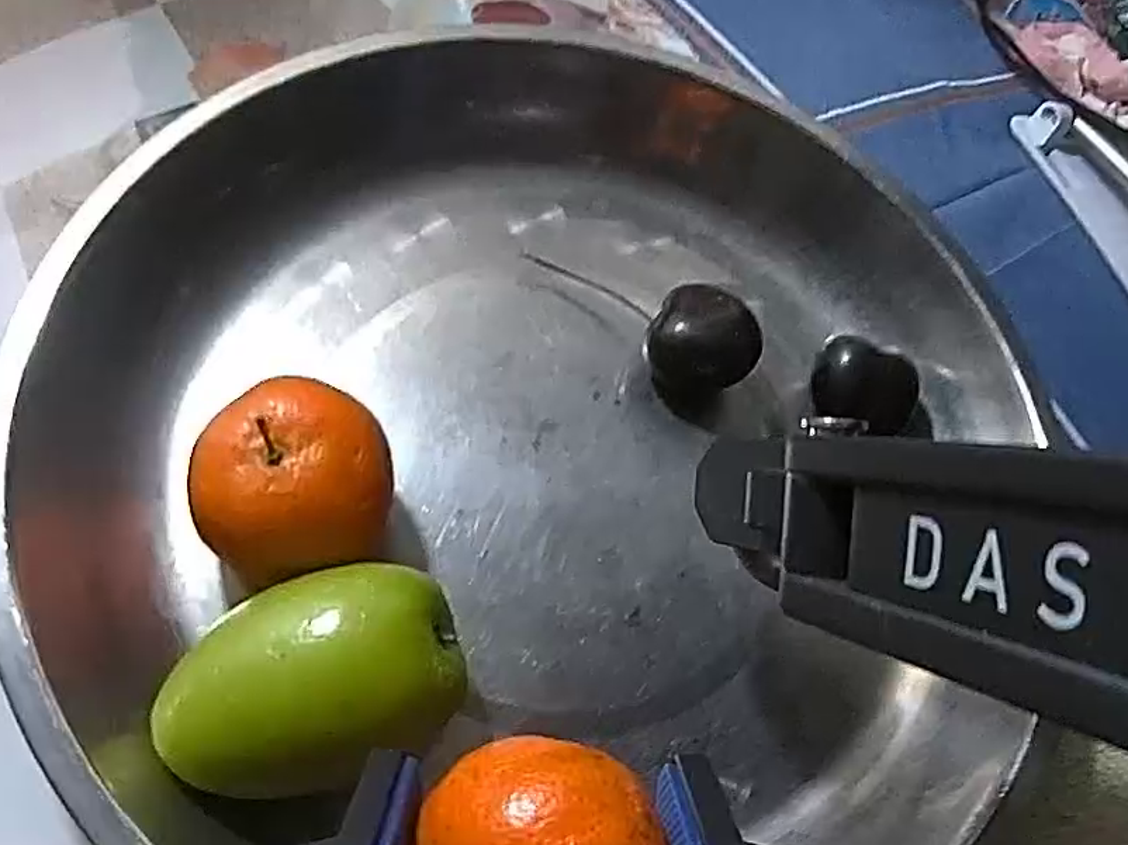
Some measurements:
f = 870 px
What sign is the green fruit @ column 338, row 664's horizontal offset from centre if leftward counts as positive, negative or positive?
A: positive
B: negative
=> A
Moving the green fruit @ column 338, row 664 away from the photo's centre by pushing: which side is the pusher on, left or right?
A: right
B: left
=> A
